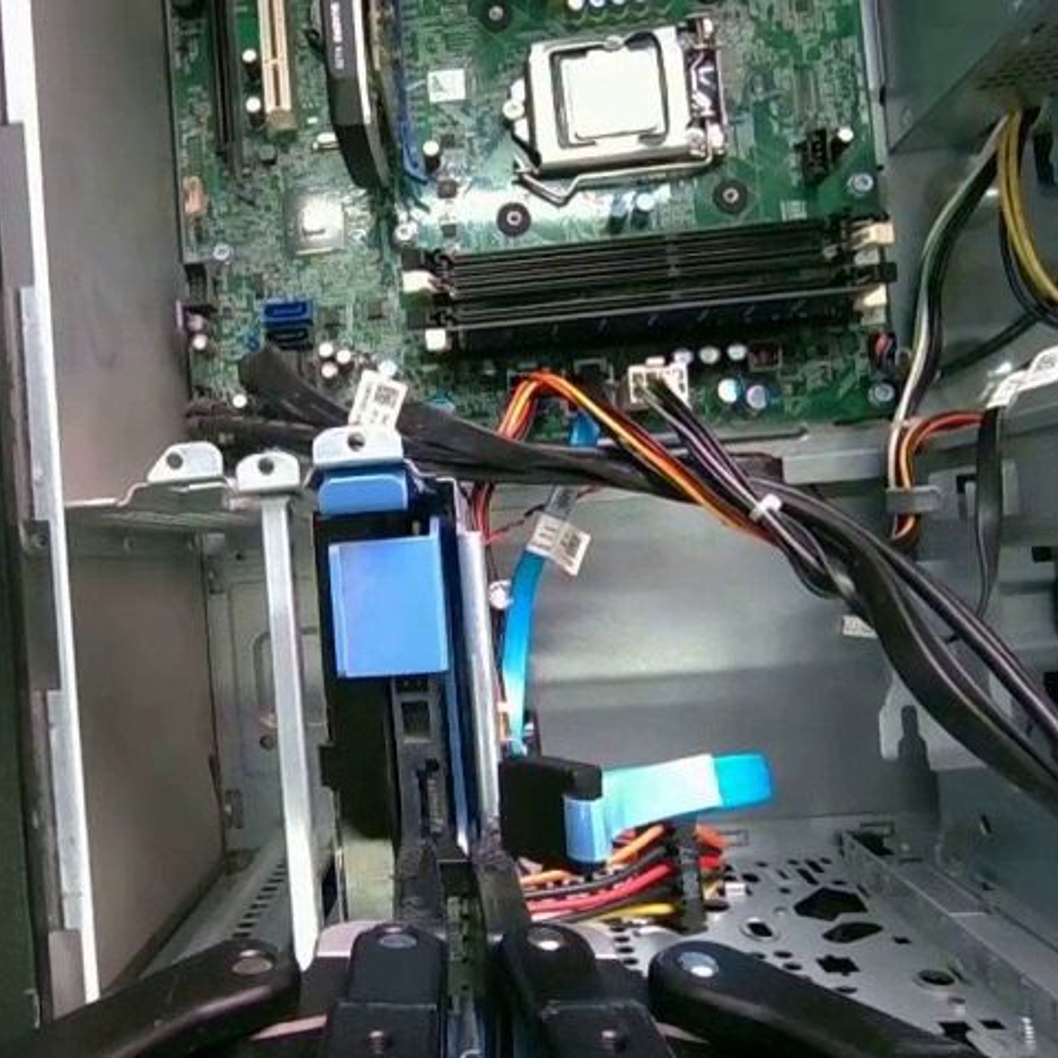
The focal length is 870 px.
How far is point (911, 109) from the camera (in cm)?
28.9
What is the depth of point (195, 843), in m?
0.28
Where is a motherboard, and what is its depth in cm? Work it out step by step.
Position in the image: (452, 197)
Endpoints: (181, 212), (880, 212)
Apparent size = 880 − 181 = 699 px
Physical size ≈ 24.4 cm
Depth = focal length × physical size / apparent size = 870 × 24.4 / 699 = 30.4 cm
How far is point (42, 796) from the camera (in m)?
0.16
